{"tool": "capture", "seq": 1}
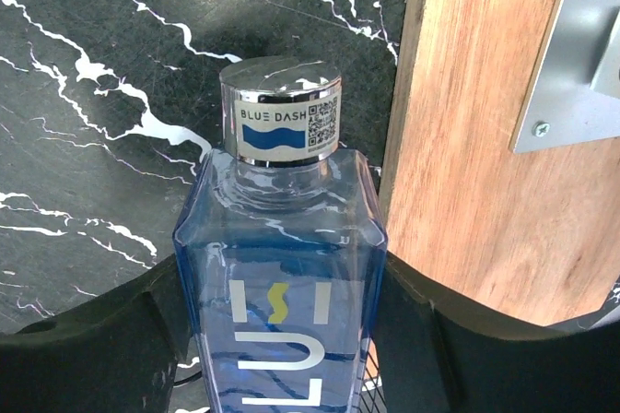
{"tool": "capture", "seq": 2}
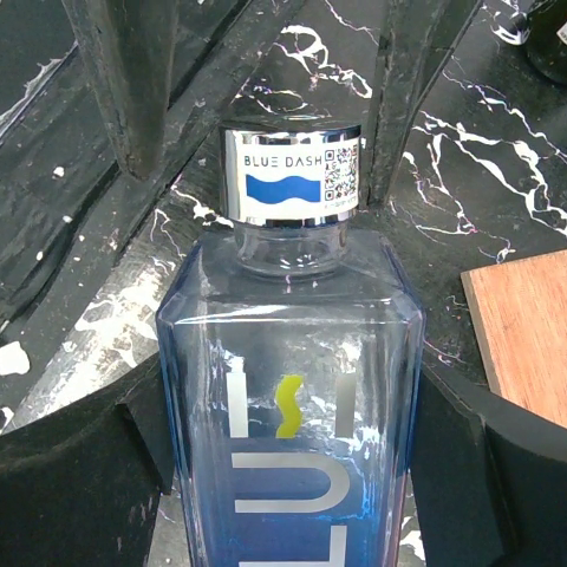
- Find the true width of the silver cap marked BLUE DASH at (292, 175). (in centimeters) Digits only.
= 2.0
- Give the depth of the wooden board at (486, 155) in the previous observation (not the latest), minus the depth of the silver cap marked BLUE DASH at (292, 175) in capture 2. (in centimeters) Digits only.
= 9.3
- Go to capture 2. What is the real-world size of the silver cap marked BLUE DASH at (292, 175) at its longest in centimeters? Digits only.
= 3.0
